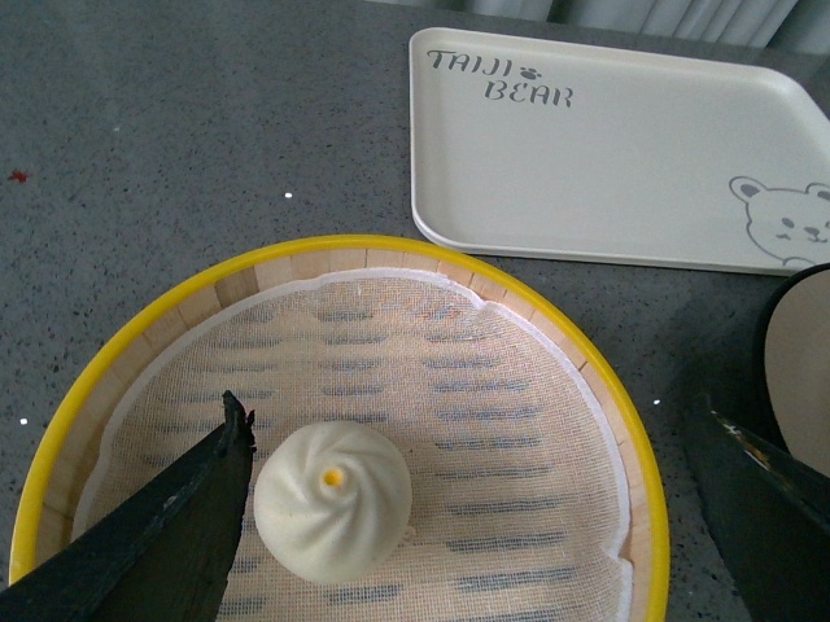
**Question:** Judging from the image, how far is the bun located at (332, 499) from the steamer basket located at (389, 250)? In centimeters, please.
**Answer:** 11.7

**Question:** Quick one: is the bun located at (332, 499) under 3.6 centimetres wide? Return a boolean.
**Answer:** False

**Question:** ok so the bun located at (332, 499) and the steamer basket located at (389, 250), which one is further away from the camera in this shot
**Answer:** steamer basket

